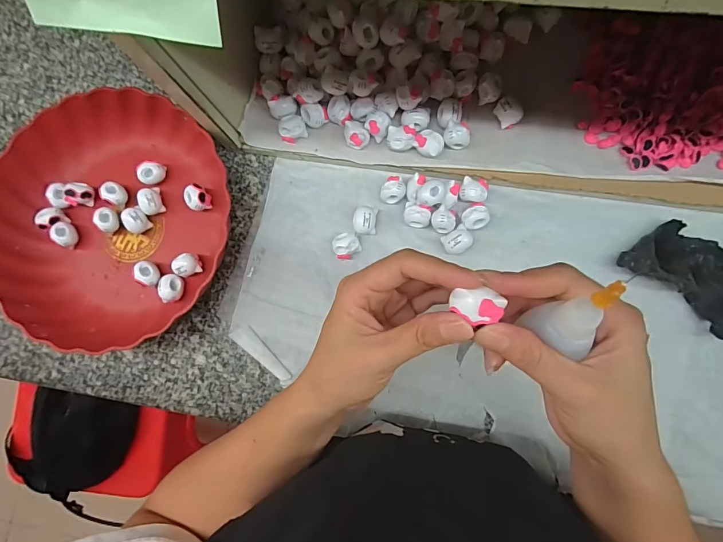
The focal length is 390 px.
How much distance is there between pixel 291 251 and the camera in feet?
1.251

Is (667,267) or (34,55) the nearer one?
(667,267)

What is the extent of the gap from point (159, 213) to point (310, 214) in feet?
0.515

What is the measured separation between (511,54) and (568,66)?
5.1 cm

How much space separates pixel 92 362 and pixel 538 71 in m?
0.520

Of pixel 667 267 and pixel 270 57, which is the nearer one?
pixel 667 267

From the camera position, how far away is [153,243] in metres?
0.399

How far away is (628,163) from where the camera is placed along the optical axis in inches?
13.22

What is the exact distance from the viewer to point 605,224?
13.79 inches

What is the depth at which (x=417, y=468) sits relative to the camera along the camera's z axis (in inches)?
9.77

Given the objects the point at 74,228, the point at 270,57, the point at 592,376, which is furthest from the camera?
the point at 74,228

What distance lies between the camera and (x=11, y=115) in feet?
1.449

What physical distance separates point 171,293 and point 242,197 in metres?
0.117

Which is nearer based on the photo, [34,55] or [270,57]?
[270,57]

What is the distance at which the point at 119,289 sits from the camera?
0.397m

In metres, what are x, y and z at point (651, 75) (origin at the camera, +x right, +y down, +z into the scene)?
(0.244, -0.164, 0.328)

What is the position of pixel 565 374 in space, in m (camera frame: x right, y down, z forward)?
(0.093, 0.048, 0.178)

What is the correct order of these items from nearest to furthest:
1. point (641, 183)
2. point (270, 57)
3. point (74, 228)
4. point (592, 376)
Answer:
point (592, 376) < point (641, 183) < point (270, 57) < point (74, 228)

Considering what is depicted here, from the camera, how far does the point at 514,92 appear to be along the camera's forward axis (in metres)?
0.364

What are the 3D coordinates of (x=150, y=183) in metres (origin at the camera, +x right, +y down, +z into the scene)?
(-0.213, -0.089, 0.393)

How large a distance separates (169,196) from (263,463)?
290mm

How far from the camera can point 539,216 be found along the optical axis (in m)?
0.358

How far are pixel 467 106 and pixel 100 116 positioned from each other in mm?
368
